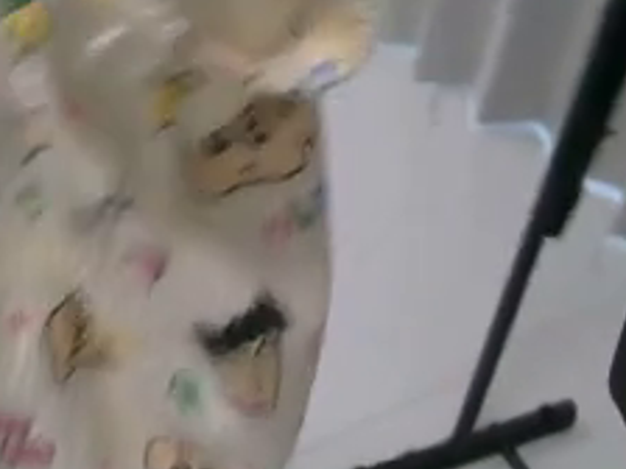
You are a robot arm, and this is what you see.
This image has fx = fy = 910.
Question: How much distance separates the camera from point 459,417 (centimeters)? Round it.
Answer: 123 centimeters, roughly.

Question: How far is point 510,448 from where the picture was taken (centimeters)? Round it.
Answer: Close to 132 centimeters.

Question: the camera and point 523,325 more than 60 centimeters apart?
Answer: Yes

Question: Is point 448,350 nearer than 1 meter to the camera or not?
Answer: No

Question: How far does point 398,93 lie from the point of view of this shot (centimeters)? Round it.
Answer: Around 190 centimeters.

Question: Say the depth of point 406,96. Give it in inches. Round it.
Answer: The depth is 74 inches.

